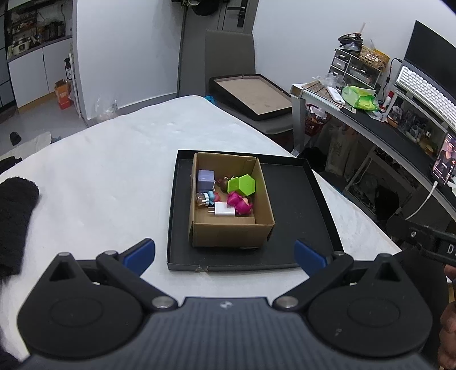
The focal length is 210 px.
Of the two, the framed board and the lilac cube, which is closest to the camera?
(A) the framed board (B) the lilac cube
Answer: B
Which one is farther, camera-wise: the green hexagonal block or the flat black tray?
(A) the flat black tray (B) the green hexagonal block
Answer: A
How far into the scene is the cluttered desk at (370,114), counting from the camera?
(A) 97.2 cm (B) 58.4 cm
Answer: B
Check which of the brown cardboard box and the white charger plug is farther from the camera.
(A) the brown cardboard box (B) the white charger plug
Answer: B
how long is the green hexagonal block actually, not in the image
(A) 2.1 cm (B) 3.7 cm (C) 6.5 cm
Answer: C
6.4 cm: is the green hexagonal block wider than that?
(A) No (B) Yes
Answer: A
